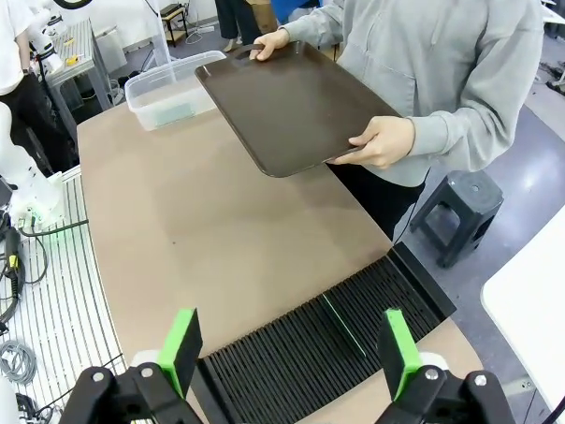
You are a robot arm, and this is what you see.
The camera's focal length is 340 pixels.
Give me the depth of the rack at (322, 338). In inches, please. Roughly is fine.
22 in
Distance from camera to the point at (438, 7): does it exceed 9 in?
yes
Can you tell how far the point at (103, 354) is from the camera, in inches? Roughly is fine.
27 in
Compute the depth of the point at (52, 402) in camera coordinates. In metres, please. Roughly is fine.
0.60 m
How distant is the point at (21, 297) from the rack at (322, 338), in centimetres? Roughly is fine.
87 cm
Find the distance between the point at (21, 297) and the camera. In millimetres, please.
761 mm
